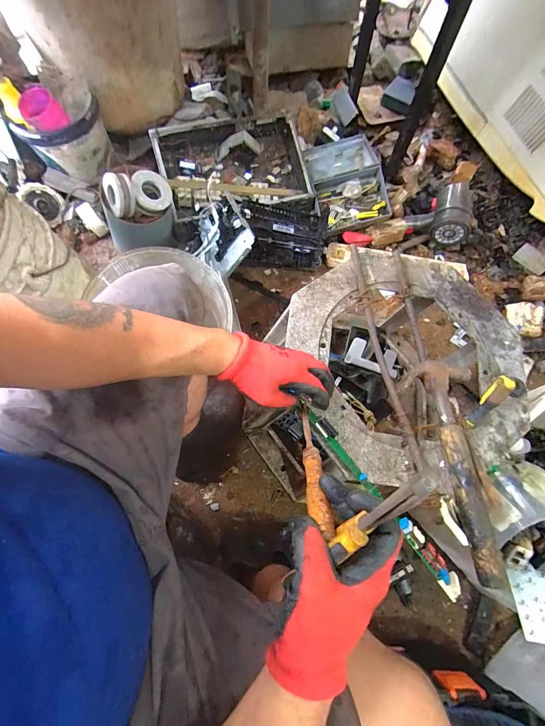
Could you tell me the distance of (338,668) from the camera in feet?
0.800

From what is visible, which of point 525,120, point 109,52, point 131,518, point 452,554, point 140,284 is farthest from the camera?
point 525,120

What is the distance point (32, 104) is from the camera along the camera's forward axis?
0.777 m

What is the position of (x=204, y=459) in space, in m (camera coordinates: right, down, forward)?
(-0.161, 0.227, 0.761)

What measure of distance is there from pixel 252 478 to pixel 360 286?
516mm

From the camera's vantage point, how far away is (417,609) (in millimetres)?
695

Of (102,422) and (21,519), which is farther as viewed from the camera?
(102,422)

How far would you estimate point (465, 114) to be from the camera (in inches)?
39.91

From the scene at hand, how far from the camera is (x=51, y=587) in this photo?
23.0 cm

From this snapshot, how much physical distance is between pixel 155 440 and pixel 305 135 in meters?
1.194

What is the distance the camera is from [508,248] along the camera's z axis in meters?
1.008

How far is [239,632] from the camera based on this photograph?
1.152 ft

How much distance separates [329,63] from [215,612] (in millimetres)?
1691

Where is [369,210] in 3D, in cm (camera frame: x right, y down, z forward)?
(29.2, -46.2, 98.0)

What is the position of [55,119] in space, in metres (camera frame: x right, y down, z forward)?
(-0.537, -0.602, 0.800)

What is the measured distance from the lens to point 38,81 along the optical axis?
31.73 inches

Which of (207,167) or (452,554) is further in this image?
(207,167)

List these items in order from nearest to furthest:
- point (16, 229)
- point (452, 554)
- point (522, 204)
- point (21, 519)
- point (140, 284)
point (21, 519)
point (140, 284)
point (16, 229)
point (452, 554)
point (522, 204)

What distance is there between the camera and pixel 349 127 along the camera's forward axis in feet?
3.725

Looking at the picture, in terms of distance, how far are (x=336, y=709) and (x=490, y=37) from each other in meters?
1.626

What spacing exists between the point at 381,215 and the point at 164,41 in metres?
0.761

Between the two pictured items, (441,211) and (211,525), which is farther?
(441,211)

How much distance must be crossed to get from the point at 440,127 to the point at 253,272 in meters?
0.924
